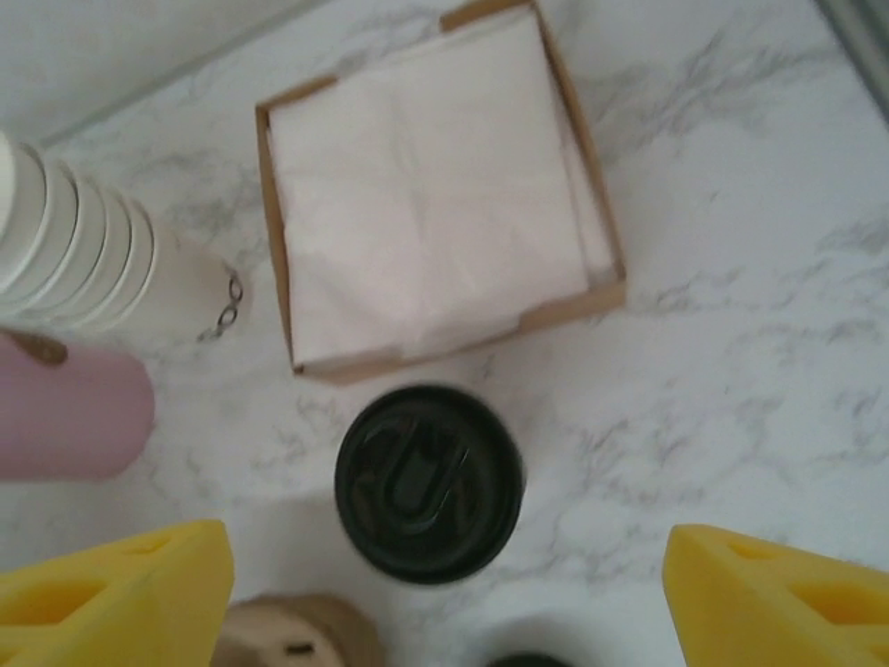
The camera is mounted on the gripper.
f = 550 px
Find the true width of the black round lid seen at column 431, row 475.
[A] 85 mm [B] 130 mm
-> A
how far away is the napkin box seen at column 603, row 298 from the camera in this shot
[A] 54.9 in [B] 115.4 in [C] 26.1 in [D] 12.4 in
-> D
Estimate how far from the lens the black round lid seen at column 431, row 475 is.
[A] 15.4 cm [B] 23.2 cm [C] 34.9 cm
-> B
